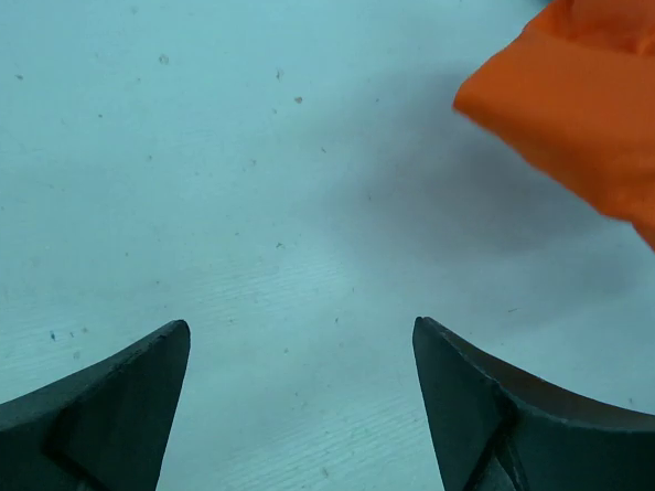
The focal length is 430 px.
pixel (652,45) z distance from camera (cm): 22.0
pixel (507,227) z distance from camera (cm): 38.7
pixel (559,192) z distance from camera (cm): 41.6
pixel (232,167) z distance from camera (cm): 32.6
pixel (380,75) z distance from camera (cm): 38.7
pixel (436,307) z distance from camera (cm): 34.7
